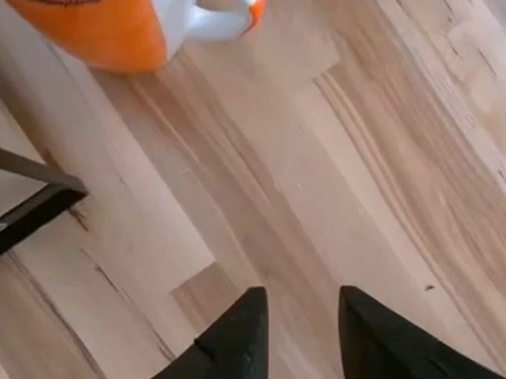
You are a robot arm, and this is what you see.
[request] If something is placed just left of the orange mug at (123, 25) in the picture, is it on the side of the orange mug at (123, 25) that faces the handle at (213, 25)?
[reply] no
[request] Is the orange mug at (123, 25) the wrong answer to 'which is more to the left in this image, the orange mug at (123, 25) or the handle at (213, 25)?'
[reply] no
